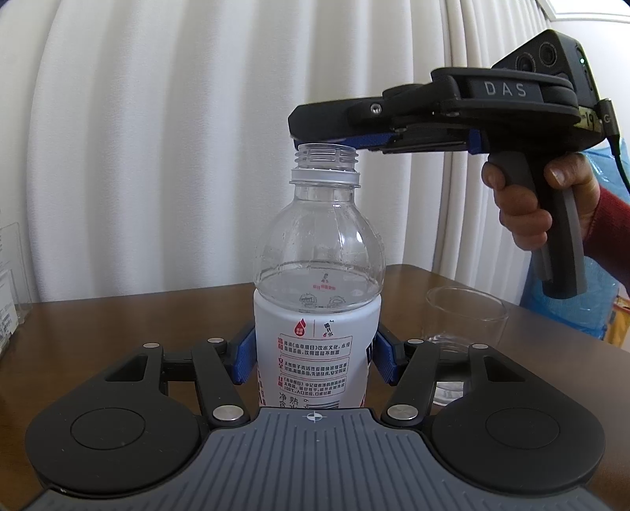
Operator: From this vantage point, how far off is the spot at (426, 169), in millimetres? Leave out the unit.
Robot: 637
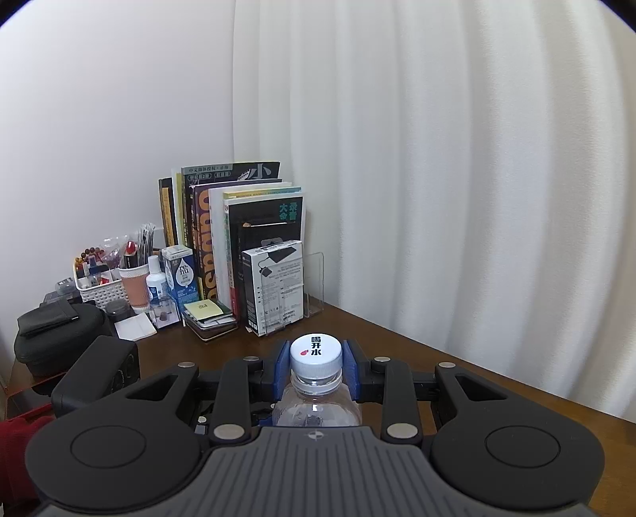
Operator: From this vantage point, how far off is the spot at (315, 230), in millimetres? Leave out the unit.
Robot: 636
